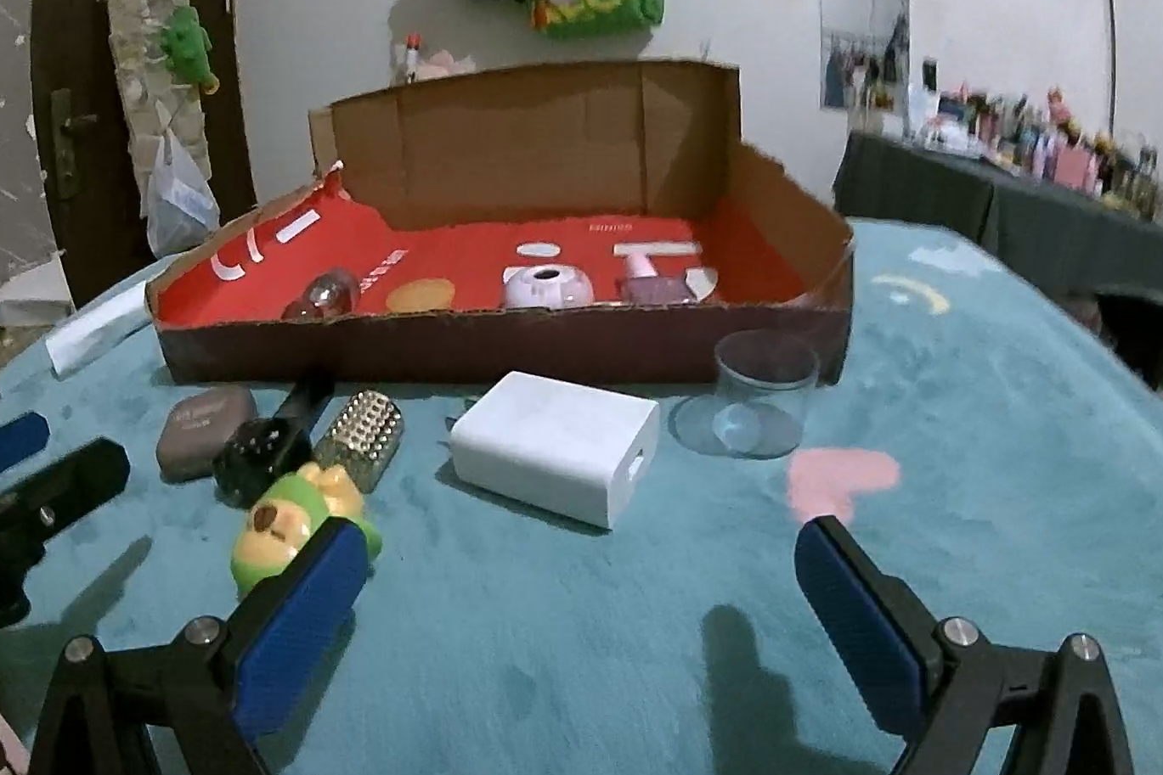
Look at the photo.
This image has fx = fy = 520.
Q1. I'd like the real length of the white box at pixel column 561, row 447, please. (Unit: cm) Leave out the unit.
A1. 6.3

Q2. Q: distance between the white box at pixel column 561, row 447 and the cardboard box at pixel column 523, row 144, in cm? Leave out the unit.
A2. 33.6

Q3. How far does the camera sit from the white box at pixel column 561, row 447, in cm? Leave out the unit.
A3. 15.7

